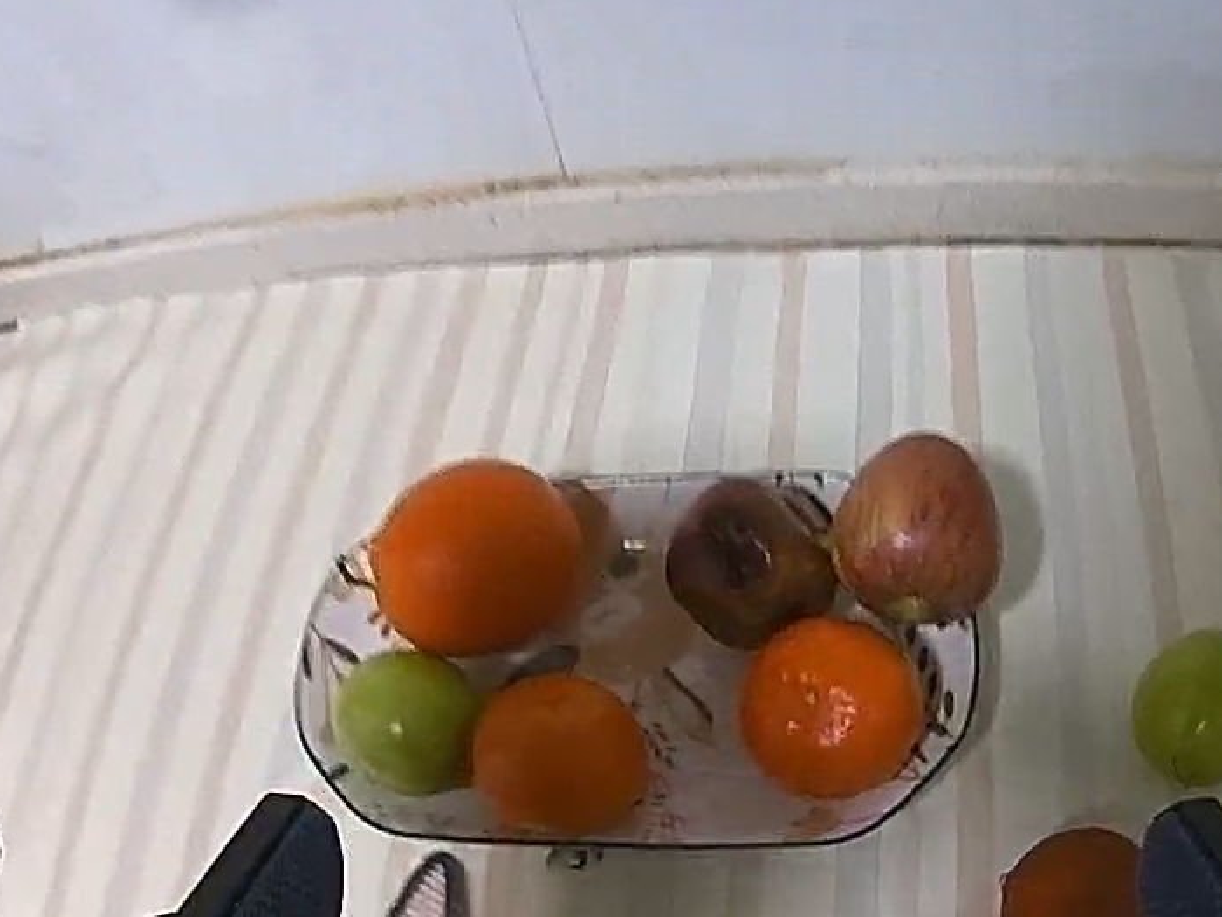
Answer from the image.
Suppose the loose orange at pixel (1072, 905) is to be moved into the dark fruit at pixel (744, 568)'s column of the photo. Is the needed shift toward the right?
No

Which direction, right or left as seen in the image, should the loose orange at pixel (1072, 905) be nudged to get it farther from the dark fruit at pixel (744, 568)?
Right

